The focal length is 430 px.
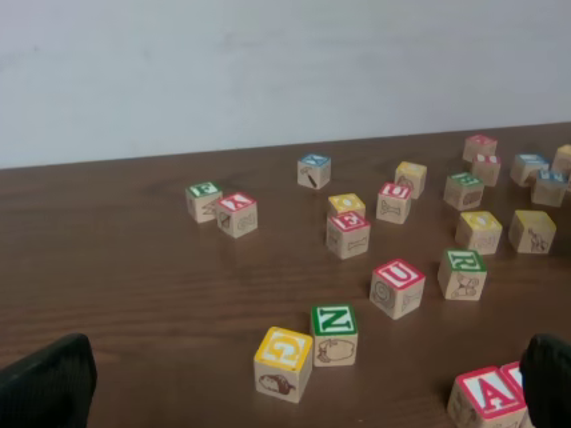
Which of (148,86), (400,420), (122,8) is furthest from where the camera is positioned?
(148,86)

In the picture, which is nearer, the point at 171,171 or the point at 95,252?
the point at 95,252

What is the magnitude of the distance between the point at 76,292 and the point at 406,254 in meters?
0.29

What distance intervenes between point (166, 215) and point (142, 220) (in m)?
0.03

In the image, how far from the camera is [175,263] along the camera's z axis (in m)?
0.40

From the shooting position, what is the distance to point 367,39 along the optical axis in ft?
1.91

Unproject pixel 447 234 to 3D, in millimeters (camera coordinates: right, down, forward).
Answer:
(164, 20, 432)

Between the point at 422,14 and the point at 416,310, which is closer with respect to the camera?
the point at 416,310

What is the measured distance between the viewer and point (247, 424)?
0.26 meters

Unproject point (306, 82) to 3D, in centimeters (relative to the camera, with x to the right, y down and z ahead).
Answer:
(2.9, -18.3, 59.6)

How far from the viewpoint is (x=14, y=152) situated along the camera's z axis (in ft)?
1.88

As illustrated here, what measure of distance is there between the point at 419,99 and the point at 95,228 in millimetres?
479

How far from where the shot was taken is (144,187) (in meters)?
0.53

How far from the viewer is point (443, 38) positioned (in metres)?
0.60

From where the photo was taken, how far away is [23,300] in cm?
36.1

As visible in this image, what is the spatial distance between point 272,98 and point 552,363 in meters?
0.56

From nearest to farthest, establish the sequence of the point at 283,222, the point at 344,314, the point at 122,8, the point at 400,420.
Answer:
the point at 400,420
the point at 344,314
the point at 283,222
the point at 122,8

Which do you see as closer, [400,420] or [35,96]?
[400,420]

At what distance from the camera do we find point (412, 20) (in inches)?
22.80

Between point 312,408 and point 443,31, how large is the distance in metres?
0.54

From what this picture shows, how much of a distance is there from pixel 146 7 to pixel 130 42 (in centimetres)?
4.6

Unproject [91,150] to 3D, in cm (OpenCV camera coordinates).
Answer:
(-25.9, -8.6, 58.8)

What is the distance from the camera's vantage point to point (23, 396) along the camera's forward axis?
0.08 m
